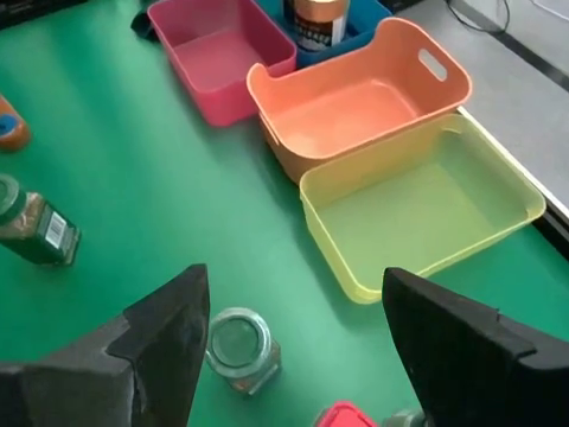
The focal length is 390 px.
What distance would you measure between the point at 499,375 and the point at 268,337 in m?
0.191

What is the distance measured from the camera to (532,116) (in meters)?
1.585

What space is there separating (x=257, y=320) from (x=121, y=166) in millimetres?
288

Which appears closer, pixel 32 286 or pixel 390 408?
pixel 390 408

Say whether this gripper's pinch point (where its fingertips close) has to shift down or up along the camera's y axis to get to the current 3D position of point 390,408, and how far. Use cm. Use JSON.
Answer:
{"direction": "down", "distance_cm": 14.1}

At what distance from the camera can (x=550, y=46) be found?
1.795 meters

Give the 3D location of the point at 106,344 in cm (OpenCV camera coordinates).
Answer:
(-2.9, 2.1, 6.1)

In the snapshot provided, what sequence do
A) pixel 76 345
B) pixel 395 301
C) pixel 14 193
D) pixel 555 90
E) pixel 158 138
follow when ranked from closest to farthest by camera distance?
pixel 76 345
pixel 395 301
pixel 14 193
pixel 158 138
pixel 555 90

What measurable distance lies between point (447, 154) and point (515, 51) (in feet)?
5.730

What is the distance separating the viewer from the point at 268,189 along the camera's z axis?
1.401 feet

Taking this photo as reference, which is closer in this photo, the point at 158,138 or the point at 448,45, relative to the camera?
the point at 158,138

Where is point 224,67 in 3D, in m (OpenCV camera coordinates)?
(-0.082, -0.198, 0.523)

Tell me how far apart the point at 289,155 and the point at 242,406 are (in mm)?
223

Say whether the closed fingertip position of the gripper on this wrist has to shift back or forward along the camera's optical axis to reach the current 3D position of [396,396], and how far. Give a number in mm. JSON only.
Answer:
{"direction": "forward", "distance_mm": 216}

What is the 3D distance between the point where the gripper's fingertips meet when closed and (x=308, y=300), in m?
0.264

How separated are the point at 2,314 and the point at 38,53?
15.39 inches

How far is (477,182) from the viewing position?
403 mm

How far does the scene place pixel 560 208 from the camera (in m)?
0.395

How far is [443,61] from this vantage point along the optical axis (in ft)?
1.358

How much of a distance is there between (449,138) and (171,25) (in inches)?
15.16

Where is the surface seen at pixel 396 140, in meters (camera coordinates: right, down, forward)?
(0.106, -0.069, 0.375)

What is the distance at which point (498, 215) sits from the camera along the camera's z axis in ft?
1.266

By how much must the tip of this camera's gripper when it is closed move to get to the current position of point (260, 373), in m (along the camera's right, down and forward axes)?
(-0.020, 0.083, 0.137)

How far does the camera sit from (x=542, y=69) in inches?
67.87

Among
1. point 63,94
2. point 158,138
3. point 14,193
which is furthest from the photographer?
point 63,94

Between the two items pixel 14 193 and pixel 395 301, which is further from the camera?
pixel 14 193

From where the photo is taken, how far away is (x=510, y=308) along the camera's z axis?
361mm
